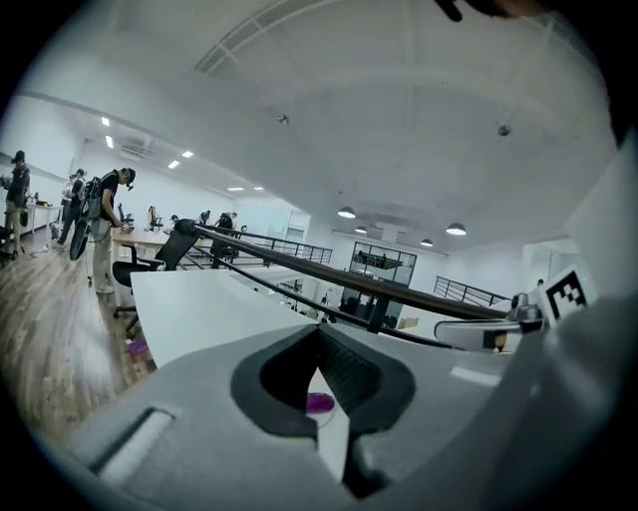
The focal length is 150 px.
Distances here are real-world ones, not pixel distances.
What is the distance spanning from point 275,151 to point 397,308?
971.9 centimetres

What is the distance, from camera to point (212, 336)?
41.7 centimetres

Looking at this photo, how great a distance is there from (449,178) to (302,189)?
4315 millimetres

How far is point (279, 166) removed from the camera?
3514mm

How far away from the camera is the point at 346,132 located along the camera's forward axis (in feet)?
8.863

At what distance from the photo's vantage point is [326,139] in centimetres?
305.3

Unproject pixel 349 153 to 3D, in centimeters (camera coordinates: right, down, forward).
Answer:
(76.4, -258.8, 338.6)

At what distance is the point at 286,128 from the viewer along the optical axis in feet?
9.238

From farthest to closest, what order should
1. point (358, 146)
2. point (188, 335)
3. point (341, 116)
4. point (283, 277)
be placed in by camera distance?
point (283, 277)
point (358, 146)
point (341, 116)
point (188, 335)

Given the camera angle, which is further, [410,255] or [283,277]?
[410,255]

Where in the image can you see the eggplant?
(319, 403)

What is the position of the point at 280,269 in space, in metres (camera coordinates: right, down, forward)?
(-1.358, 0.547, 5.142)

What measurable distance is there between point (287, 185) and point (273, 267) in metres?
2.727

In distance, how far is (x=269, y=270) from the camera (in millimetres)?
4550

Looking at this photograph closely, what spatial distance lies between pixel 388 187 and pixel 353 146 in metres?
2.056

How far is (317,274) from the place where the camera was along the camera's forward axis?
87.1 cm

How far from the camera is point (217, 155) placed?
7.476ft

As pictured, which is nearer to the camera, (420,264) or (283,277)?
(283,277)
